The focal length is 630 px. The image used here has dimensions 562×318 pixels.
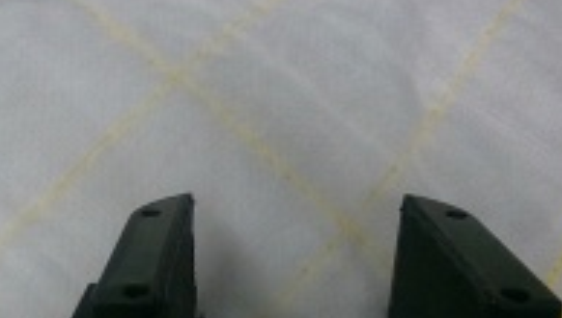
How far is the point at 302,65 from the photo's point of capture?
155 millimetres

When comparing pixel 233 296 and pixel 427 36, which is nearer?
pixel 233 296

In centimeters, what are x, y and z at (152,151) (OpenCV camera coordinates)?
(-2.9, -0.1, 14.1)

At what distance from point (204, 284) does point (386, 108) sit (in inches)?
2.34

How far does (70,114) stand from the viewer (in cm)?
14.5

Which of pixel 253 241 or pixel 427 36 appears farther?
pixel 427 36

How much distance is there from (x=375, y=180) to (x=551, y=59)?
0.055 metres

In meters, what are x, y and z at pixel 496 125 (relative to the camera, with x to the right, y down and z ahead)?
(0.049, -0.007, 0.150)

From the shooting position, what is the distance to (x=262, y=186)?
13.9 centimetres

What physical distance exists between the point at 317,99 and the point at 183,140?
0.033 meters

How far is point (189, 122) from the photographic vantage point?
0.477 feet

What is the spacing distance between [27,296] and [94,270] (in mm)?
14

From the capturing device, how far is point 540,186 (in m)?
0.143

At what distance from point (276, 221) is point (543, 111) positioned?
0.223ft

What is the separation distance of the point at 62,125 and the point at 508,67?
10.6cm

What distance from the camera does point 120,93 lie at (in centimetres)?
14.8

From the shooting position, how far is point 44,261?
0.126 m

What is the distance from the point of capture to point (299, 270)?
0.129 m

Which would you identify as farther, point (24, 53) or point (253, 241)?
point (24, 53)

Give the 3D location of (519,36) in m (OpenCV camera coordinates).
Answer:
(0.058, -0.030, 0.162)

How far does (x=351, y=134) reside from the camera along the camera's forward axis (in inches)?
5.76
